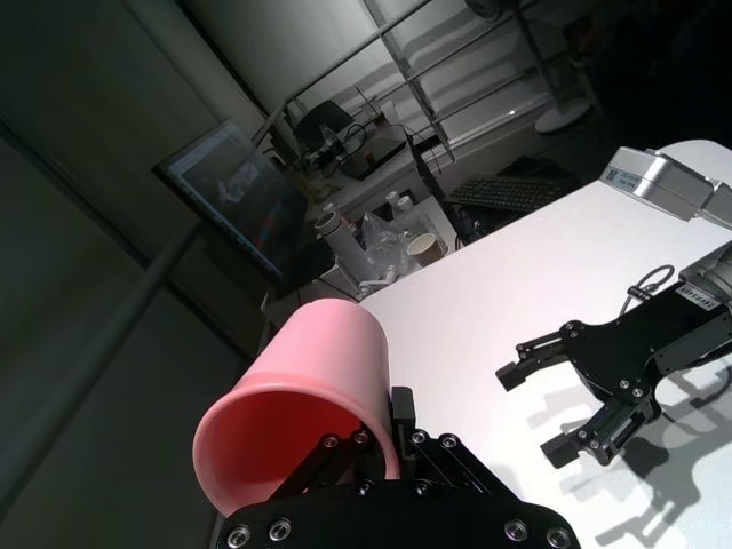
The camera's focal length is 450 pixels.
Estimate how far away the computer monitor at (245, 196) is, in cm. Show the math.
Physical size ≈ 35.9 cm
Opposite edges: (189, 144), (296, 244)
Size in the image = √((296 - 189)² + (244 - 144)²) = 146 px
Depth = focal length × physical size / size in the image = 450 × 35.9 / 146 = 110.7 cm
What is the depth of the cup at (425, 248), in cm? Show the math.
Physical size ≈ 7.1 cm
Opposite edges: (410, 256), (438, 243)
Size in the image = √((438 - 410)² + (256 - 243)²) = 31 px
Depth = focal length × physical size / size in the image = 450 × 7.1 / 31 = 103.1 cm
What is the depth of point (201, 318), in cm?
137.8
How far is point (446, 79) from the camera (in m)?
2.993
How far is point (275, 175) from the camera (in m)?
1.435
